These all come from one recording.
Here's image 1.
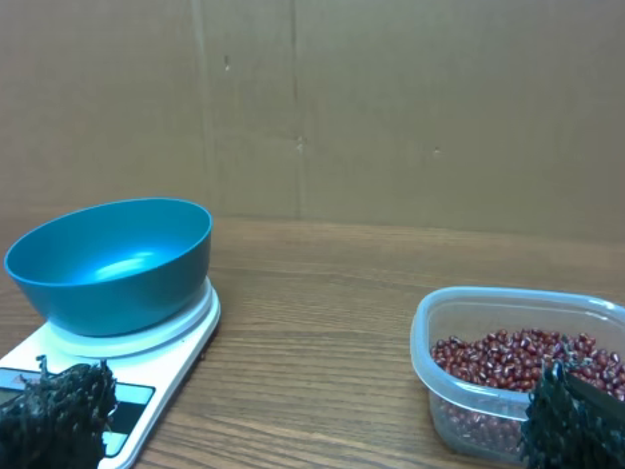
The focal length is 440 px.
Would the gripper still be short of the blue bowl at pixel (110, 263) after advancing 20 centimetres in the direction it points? yep
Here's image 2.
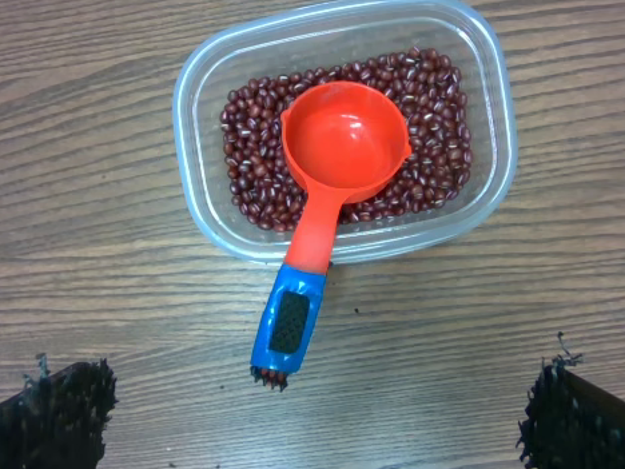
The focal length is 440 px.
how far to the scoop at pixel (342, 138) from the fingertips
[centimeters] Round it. ~17 centimetres
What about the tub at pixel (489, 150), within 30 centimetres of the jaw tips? yep
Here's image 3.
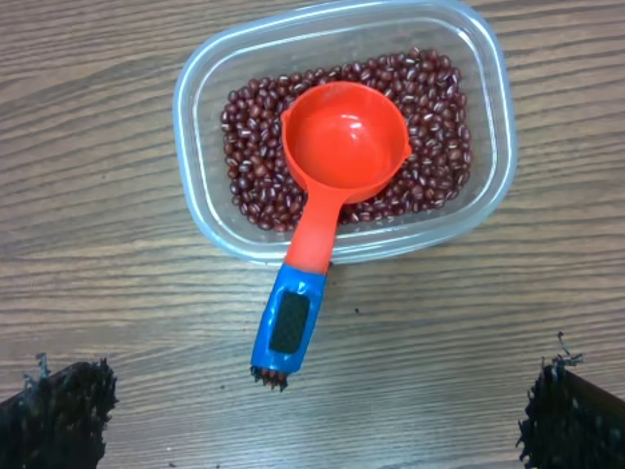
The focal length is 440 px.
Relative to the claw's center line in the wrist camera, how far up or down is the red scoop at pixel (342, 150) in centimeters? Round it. 1 centimetre up
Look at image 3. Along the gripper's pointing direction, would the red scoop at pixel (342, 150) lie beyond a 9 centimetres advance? yep
